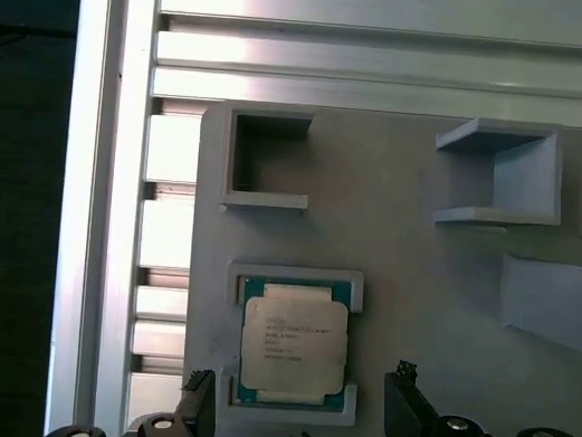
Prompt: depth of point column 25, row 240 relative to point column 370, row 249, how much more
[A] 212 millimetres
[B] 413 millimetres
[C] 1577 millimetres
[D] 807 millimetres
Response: [D] 807 millimetres

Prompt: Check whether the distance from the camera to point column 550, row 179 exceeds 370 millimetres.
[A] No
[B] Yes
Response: [A] No

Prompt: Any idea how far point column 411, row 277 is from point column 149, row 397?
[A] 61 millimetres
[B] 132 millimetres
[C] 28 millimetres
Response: [B] 132 millimetres

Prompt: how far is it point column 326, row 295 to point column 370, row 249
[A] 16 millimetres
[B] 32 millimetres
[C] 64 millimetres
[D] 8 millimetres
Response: [B] 32 millimetres

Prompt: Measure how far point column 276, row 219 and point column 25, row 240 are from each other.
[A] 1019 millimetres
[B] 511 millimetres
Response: [A] 1019 millimetres

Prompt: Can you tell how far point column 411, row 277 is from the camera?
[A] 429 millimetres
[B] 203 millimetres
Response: [B] 203 millimetres

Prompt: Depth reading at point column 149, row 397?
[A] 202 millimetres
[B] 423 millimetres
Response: [A] 202 millimetres

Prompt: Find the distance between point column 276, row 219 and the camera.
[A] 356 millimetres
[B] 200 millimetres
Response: [B] 200 millimetres

